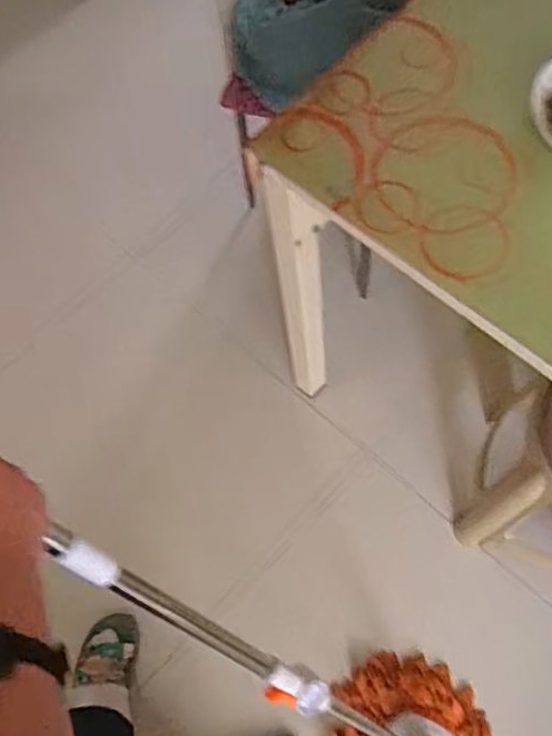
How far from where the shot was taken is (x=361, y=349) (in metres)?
1.450

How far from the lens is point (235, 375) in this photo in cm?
154.9

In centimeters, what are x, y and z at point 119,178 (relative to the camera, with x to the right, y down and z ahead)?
(-43.0, -52.1, 185.1)

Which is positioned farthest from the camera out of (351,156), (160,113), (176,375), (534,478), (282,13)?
(160,113)

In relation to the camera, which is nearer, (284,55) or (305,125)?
(305,125)

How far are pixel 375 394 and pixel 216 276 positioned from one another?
0.507 meters

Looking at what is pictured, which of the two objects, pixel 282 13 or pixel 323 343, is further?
pixel 323 343

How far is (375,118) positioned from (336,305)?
26.49 inches

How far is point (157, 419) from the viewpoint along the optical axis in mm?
1598

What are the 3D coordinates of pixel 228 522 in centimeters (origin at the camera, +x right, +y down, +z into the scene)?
(-11.0, 36.5, 145.9)

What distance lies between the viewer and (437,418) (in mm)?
1373

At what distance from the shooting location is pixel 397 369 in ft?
4.652

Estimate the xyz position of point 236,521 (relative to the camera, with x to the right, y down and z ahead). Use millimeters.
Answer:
(-92, 362, 1457)

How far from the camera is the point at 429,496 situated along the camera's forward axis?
1.340 m

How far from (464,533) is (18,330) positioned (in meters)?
1.232

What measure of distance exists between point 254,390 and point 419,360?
403 millimetres

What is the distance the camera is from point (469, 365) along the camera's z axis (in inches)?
53.26

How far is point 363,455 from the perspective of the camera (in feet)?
4.674

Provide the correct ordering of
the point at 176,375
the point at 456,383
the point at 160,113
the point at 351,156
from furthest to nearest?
the point at 160,113, the point at 176,375, the point at 456,383, the point at 351,156

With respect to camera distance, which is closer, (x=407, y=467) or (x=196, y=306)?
(x=407, y=467)

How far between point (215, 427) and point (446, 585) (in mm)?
664

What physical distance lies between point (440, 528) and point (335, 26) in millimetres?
994

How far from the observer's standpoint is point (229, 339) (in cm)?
156.7
